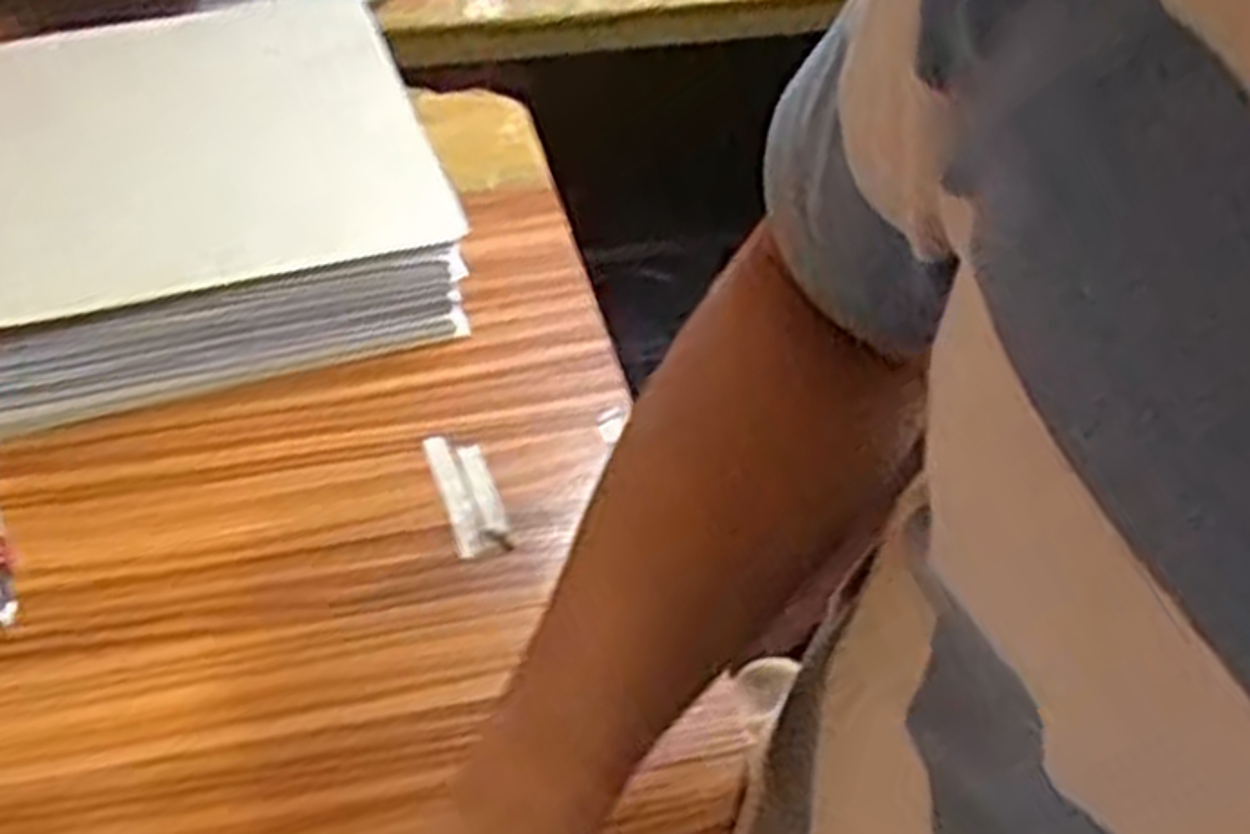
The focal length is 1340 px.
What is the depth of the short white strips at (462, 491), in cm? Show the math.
Edges: (436, 436), (479, 558)
Physical span ≈ 6.6 cm
Span in pixels = √((479 − 436)² + (558 − 436)²) = 129 px
Distance = focal length × physical span ÷ span in pixels = 1340 × 6.6 ÷ 129 = 68.6 cm
